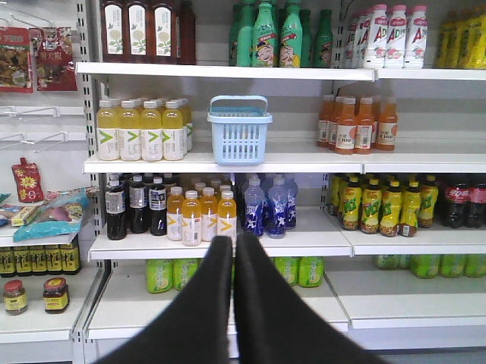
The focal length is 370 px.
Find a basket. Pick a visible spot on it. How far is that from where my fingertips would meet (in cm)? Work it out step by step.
Where the fingertips would meet: at (234, 260), depth ≈ 12.0 cm
Basket: at (239, 136), depth ≈ 96.8 cm
Forward = object depth - fingertip depth = 96.8 - 12.0 = 84.8 cm
Right of the fingertips ≈ 1.5 cm
Down from the fingertips ≈ -11.0 cm
Straight-line distance = √(forward² + right² + down²) = √(84.8² + 1.5² + (-11.0)²) = 85.5 cm
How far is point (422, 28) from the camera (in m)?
1.216
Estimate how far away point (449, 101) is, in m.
1.548
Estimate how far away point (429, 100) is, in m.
1.544
